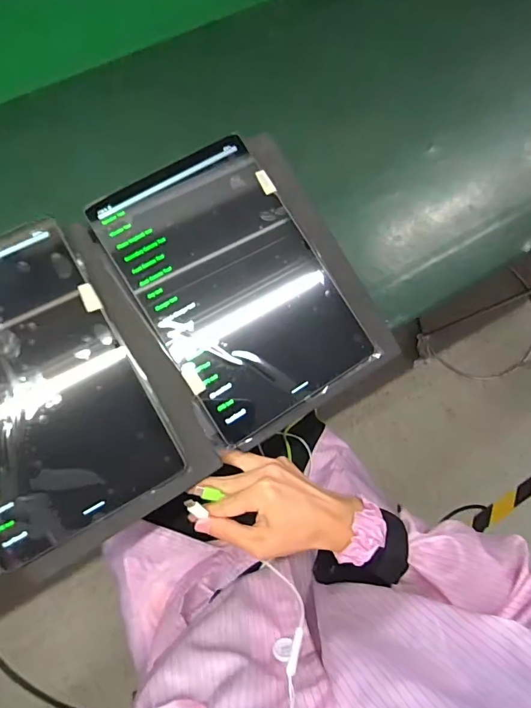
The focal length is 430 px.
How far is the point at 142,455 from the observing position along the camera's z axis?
372mm

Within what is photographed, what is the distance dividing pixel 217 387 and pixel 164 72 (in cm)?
36.6

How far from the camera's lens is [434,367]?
1204mm

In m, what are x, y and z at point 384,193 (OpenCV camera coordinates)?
(0.146, -0.197, 0.529)

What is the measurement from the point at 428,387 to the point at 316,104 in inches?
34.89

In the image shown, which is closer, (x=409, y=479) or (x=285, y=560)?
(x=285, y=560)

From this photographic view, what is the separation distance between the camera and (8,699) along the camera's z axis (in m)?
0.960

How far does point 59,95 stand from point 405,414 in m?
1.072

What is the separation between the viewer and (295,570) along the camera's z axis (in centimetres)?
41.7

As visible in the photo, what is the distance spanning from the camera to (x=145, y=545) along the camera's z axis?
533 mm

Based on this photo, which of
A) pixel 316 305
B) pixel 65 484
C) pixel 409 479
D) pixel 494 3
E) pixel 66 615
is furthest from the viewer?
pixel 409 479

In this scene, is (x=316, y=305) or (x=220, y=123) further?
(x=220, y=123)

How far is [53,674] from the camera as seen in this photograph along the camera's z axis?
988 mm

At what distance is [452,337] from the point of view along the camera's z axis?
3.908ft

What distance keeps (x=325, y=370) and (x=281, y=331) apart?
0.055 metres

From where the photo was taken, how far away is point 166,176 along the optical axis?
16.05 inches

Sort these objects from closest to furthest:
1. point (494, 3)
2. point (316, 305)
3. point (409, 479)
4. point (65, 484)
1. point (65, 484)
2. point (316, 305)
3. point (494, 3)
4. point (409, 479)

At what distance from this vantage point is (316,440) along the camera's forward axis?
0.624m

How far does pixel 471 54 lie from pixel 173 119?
37.3 centimetres

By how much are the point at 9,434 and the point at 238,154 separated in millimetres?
326

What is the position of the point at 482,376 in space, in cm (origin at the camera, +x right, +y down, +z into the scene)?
(61.7, 6.4, 122.8)

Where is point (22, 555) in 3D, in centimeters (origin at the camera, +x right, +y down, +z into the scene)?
(-19.9, 16.4, 35.3)

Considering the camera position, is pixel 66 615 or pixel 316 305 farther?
pixel 66 615
